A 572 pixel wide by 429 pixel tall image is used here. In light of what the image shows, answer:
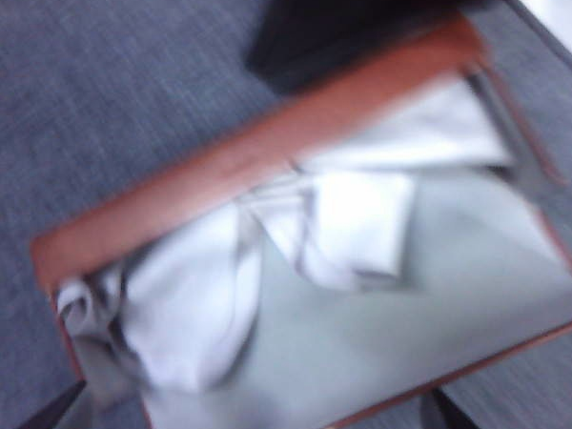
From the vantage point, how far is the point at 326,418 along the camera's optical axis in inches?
5.89

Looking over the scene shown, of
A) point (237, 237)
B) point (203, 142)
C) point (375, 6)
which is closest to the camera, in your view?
point (375, 6)

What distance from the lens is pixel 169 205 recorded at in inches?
5.38

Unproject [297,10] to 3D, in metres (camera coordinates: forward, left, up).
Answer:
(0.135, -0.004, 0.063)

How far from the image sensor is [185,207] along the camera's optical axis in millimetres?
136

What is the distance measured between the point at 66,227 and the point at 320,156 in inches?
3.35

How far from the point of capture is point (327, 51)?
14.3 cm

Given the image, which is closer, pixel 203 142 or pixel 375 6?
pixel 375 6

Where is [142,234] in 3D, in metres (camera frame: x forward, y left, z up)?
(0.137, 0.045, -0.006)

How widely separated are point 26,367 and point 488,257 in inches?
6.80

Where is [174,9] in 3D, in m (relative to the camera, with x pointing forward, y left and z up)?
(0.182, 0.046, 0.085)

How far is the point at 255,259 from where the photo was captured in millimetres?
155

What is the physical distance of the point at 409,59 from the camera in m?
0.129

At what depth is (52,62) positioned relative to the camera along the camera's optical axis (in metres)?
0.185

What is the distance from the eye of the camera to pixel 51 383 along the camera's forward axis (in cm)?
16.2

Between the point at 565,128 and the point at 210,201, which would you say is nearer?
the point at 210,201

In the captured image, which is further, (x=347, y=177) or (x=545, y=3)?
(x=545, y=3)

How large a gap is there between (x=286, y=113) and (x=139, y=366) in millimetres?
101

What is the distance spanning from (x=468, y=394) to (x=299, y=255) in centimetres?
7.4

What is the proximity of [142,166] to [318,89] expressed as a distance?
78 millimetres

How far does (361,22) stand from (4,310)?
16.6cm

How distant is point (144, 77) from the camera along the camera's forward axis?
178 millimetres

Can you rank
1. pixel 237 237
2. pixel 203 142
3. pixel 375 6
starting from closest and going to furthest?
pixel 375 6
pixel 237 237
pixel 203 142
